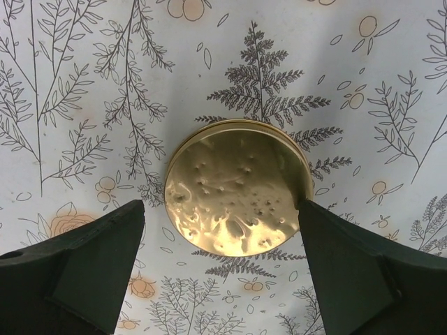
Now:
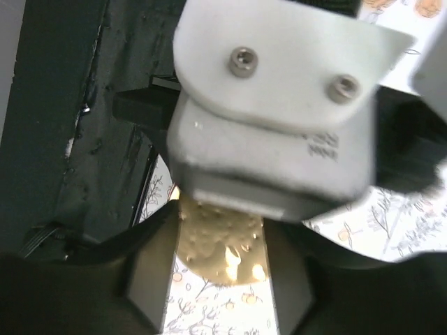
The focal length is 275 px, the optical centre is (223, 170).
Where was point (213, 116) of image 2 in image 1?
out of view
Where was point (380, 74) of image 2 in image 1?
out of view
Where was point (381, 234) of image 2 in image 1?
[26, 157]
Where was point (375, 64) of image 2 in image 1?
out of view
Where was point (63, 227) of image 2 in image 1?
out of view
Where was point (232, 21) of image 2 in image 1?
out of view
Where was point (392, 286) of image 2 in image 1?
on the gripper
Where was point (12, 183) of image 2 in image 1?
out of view
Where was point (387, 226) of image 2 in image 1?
[29, 144]
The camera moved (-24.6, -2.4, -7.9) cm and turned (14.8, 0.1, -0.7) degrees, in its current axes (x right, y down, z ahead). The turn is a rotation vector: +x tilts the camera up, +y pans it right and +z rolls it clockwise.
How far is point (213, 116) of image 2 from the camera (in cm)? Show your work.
Match in image 1: out of view, so can't triangulate
Estimated depth ≈ 5.5 cm
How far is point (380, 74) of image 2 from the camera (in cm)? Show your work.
Match in image 1: out of view, so can't triangulate
Estimated depth ≈ 5.9 cm
